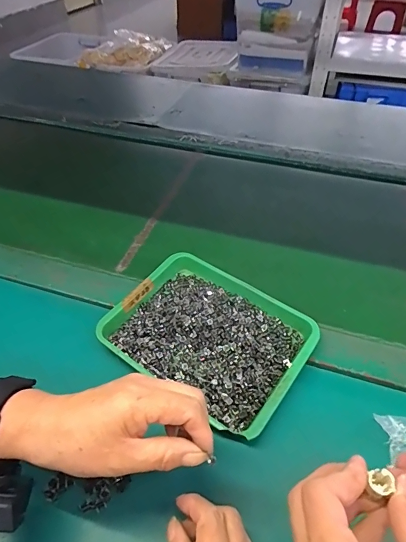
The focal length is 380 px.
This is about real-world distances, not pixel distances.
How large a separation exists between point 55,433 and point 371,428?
0.297m

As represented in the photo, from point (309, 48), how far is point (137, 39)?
3.795ft

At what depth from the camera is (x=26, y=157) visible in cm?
102.3

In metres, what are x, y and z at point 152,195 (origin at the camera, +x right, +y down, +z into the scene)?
(-0.129, -0.192, 0.978)

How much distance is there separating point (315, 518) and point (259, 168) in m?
0.649

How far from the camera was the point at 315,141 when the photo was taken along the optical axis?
83.7 centimetres

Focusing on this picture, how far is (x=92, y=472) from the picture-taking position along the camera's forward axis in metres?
0.249

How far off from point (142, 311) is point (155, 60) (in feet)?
7.768

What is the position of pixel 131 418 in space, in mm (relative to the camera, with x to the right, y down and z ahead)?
(-46, 95, 247)

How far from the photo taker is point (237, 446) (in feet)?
1.211

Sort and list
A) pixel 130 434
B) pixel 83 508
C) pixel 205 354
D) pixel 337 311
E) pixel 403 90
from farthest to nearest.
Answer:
pixel 403 90 > pixel 337 311 > pixel 205 354 > pixel 83 508 > pixel 130 434

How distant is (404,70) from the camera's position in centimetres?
213.6

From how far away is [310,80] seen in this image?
2.113 metres

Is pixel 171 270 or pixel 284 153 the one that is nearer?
pixel 171 270

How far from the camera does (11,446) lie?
0.253 meters

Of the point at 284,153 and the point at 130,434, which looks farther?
the point at 284,153

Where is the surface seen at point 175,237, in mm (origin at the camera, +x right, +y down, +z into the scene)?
(-45, -55, 621)

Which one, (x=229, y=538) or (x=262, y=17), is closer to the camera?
(x=229, y=538)

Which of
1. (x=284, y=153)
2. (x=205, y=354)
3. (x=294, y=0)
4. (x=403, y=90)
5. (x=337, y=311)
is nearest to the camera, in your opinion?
(x=205, y=354)

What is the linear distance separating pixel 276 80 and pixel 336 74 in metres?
0.418

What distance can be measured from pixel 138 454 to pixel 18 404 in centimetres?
9.2

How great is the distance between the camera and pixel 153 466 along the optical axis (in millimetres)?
254

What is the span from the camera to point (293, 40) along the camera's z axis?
2.017 metres
